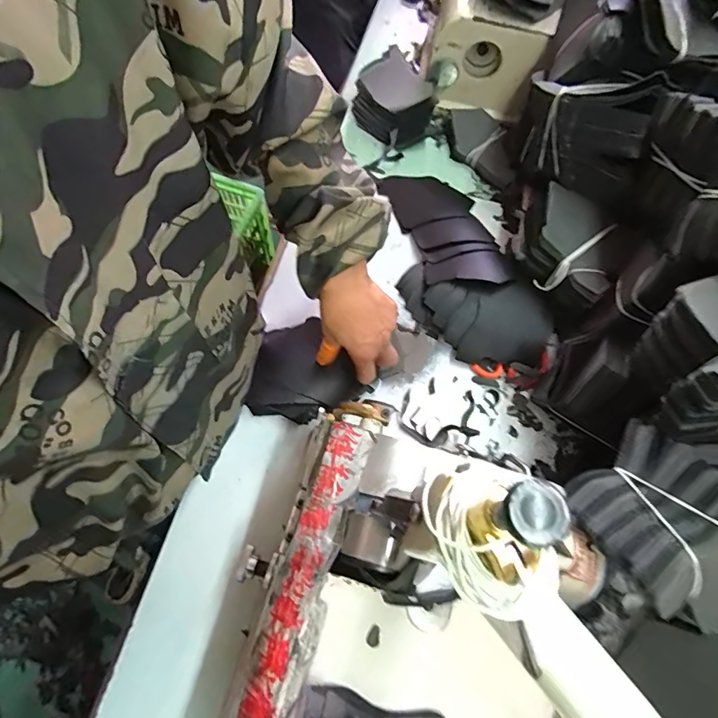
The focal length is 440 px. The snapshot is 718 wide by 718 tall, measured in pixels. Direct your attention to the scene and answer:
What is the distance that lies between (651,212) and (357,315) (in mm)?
343

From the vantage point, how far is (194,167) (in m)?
0.300

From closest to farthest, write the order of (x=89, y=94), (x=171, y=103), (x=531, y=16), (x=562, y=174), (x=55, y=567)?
(x=89, y=94)
(x=171, y=103)
(x=55, y=567)
(x=562, y=174)
(x=531, y=16)

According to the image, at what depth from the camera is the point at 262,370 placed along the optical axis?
0.523m

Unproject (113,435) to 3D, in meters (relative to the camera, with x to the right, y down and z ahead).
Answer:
(-0.162, 0.051, 0.291)

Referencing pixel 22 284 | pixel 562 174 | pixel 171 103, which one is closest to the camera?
pixel 22 284

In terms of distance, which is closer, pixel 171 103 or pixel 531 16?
pixel 171 103

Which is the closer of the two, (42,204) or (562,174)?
(42,204)

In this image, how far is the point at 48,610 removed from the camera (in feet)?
3.599

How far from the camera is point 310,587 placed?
0.341 meters

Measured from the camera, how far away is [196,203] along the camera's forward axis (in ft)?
1.012

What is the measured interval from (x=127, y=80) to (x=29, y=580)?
407 mm

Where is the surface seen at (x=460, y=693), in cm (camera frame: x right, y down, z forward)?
(7.3, 24.1, 31.7)

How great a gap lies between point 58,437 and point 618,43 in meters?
0.666

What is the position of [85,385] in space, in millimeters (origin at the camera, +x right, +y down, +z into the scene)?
(-164, 16, 265)

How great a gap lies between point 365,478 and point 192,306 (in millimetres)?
200

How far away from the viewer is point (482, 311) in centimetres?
57.0

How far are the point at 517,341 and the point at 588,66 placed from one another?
0.349 metres

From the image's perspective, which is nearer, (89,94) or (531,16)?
(89,94)

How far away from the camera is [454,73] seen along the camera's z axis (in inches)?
27.34

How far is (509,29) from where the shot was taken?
24.77 inches

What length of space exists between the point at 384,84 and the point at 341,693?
2.473 ft

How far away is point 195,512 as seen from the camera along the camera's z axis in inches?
19.83
